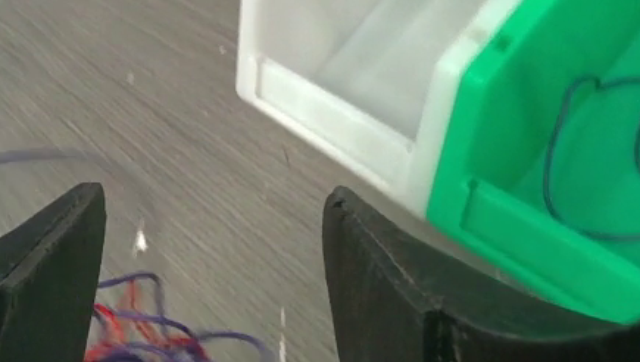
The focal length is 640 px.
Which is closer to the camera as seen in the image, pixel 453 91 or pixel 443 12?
pixel 453 91

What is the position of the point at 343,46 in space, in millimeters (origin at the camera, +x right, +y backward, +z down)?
(12, -349, -74)

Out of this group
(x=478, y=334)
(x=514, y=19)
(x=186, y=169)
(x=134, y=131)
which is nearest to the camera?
(x=478, y=334)

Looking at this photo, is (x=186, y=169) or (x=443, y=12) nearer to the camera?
(x=443, y=12)

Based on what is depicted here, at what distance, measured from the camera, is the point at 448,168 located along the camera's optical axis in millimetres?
243

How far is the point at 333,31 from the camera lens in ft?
1.107

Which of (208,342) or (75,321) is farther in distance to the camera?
(208,342)

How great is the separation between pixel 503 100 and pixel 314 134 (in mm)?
90

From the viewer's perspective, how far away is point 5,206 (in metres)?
0.404

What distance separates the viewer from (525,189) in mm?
276

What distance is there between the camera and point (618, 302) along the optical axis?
0.711 feet

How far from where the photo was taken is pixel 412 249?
4.20 inches

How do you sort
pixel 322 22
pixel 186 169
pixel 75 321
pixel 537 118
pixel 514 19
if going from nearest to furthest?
pixel 75 321 < pixel 514 19 < pixel 537 118 < pixel 322 22 < pixel 186 169

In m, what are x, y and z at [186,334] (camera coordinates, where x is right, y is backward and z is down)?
(-0.066, -0.312, 0.075)

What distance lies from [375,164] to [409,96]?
65 millimetres

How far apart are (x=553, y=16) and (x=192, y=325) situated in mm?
210

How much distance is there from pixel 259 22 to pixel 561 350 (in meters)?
0.267

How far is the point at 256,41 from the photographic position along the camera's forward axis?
303mm

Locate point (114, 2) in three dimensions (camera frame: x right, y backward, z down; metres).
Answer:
(-0.155, -0.454, -0.134)

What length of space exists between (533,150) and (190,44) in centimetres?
22.5

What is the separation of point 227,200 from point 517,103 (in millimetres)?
158

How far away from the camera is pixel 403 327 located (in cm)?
8.8

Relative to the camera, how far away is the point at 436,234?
0.289 meters
